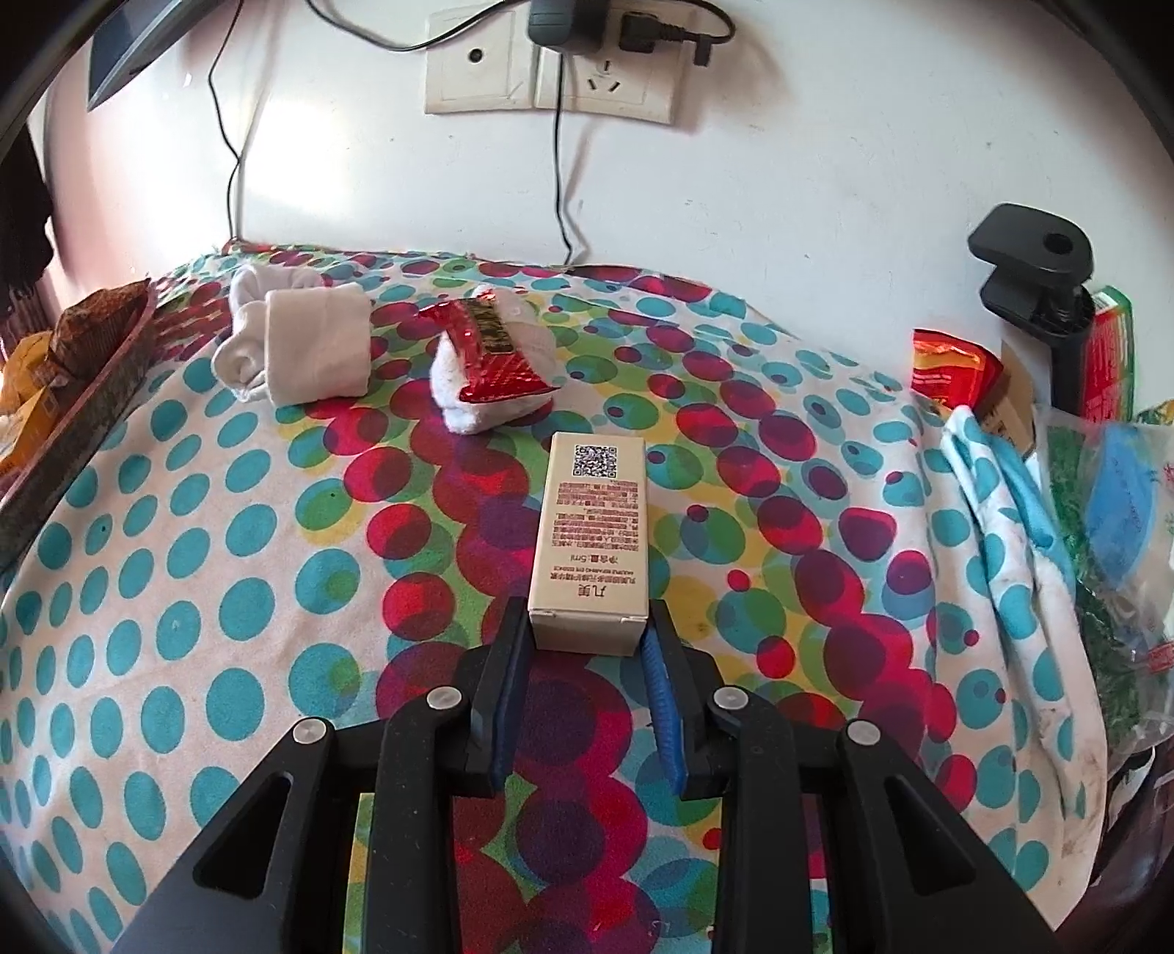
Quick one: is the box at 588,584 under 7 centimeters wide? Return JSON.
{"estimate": true}

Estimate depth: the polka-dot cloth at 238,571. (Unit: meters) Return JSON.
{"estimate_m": 0.126}

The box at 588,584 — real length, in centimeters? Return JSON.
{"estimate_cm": 6.4}

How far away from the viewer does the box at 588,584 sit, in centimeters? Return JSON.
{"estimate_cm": 10.8}

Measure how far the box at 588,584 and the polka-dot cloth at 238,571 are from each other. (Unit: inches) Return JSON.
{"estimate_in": 5.0}

